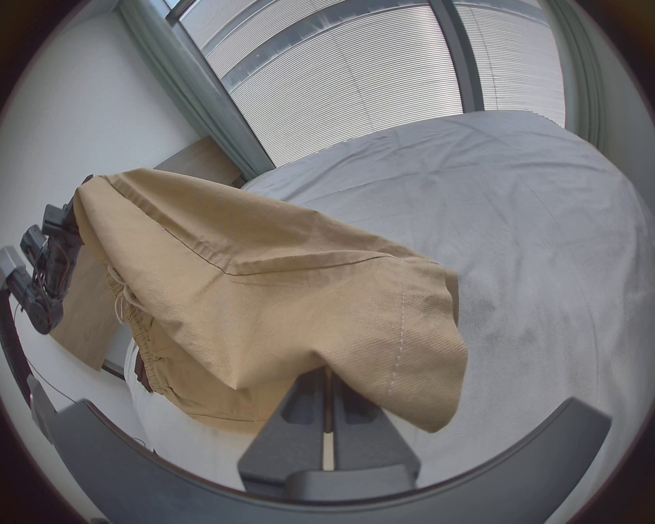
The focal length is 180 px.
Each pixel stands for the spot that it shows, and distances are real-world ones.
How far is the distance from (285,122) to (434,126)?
35.53 inches

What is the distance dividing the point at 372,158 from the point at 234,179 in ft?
3.424

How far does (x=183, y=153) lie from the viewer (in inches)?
31.57

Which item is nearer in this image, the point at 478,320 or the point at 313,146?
the point at 478,320

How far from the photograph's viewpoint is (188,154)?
0.833 meters

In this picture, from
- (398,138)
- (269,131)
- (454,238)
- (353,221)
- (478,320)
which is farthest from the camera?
(269,131)

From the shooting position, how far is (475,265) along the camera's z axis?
0.596ft

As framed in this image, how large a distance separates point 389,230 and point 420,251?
0.230ft

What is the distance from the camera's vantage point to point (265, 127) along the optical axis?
0.996 m

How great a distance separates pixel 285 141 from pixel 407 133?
0.839 metres

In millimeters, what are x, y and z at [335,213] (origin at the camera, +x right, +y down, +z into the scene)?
(18, -110, 391)

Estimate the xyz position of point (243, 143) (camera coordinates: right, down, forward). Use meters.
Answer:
(-0.562, -0.798, 0.981)

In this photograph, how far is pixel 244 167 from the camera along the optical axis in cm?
112.8

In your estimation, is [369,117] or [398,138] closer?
[398,138]

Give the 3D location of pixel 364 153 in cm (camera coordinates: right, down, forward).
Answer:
(14.1, -40.8, 58.8)

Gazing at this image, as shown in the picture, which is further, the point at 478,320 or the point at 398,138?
the point at 398,138

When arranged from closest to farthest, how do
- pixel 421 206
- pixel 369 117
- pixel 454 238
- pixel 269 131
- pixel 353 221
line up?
pixel 454 238 < pixel 421 206 < pixel 353 221 < pixel 369 117 < pixel 269 131

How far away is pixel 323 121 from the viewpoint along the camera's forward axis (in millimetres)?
928

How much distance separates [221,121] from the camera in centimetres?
84.4

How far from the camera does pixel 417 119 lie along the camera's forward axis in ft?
2.619

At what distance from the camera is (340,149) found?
759 mm

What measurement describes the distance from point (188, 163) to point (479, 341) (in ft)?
4.672

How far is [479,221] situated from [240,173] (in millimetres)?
1429
